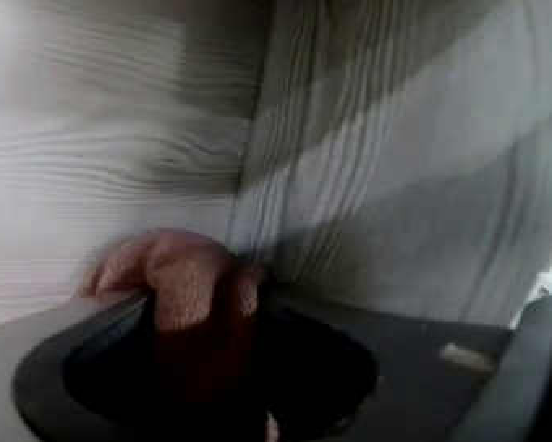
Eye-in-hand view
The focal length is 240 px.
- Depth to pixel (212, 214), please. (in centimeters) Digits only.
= 14.1
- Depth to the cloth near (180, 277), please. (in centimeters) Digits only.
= 8.6
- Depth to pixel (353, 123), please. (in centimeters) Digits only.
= 9.4
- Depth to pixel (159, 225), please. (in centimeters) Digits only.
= 11.9
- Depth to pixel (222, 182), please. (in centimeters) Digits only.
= 13.6
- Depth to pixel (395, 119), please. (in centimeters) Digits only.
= 8.4
